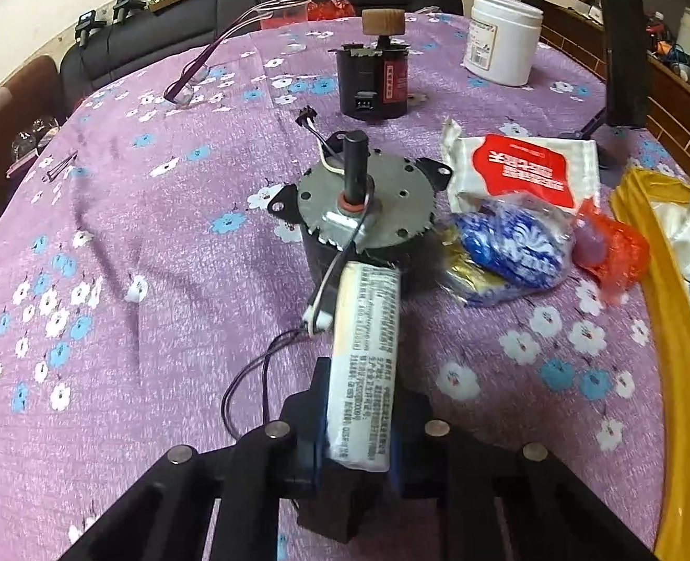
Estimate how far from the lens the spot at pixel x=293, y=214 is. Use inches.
4.6 in from the camera.

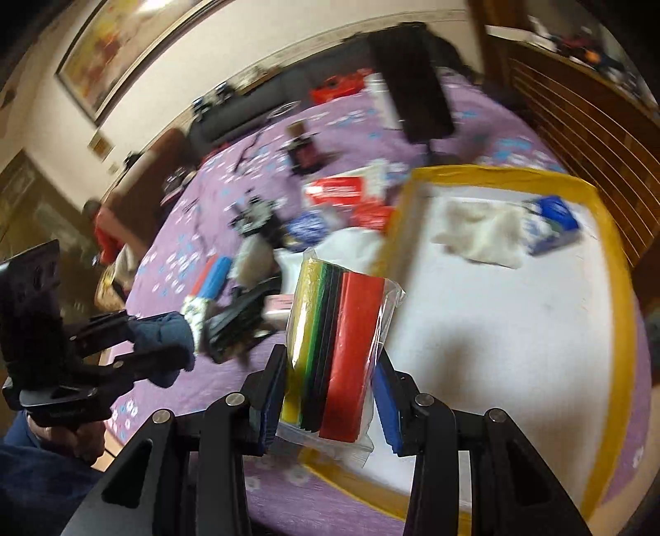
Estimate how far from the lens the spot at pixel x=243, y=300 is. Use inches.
10.4 in from the camera.

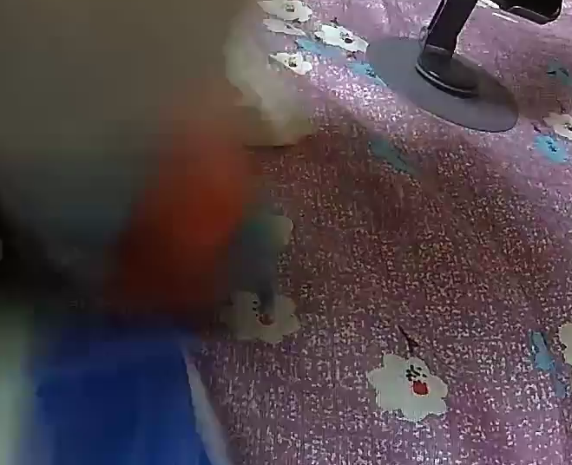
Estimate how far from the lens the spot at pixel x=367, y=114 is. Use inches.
8.2 in from the camera.

